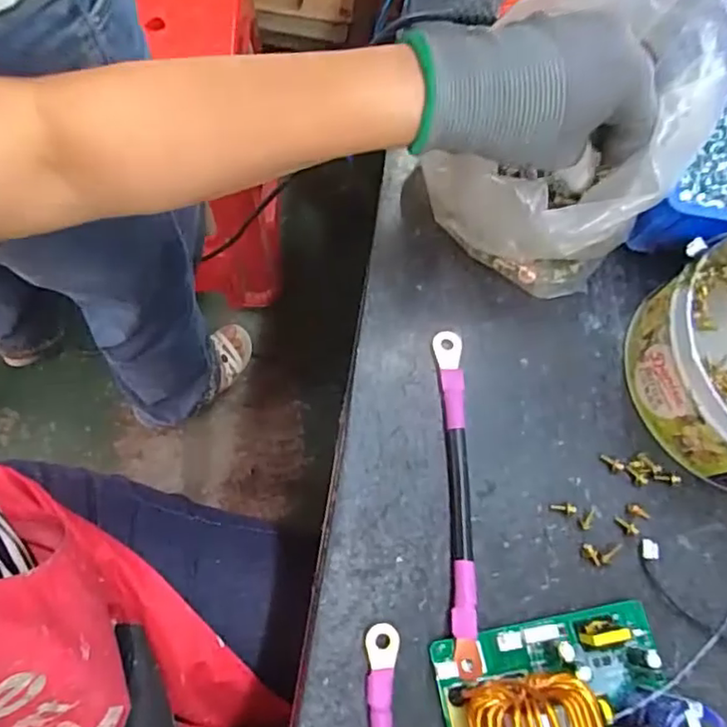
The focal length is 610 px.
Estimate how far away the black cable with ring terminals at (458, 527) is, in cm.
35.3
